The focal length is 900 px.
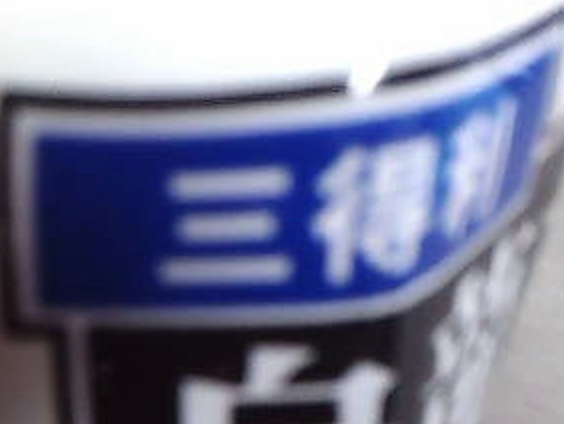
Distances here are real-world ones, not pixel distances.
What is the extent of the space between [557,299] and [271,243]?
0.271 m

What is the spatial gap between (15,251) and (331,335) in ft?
0.065

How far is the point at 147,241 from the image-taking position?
1.96 inches

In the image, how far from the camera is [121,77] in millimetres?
49

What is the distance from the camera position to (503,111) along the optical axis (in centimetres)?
21.9

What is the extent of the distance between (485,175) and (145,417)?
166 millimetres

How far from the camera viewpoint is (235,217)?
5.1 centimetres

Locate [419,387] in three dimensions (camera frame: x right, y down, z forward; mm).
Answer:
(20, 26, 137)

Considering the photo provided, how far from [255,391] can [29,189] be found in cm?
1.8

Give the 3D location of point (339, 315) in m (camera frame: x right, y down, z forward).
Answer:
(0.003, 0.006, 0.056)

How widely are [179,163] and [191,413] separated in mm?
15

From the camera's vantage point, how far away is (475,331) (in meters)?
0.168

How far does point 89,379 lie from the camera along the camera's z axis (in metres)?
0.051

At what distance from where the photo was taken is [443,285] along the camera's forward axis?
0.157 m

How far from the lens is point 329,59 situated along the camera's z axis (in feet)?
0.176

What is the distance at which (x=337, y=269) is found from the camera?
0.179ft

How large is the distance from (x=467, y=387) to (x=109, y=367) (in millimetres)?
103

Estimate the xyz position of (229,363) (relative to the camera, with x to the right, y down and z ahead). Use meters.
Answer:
(-0.003, 0.009, 0.054)
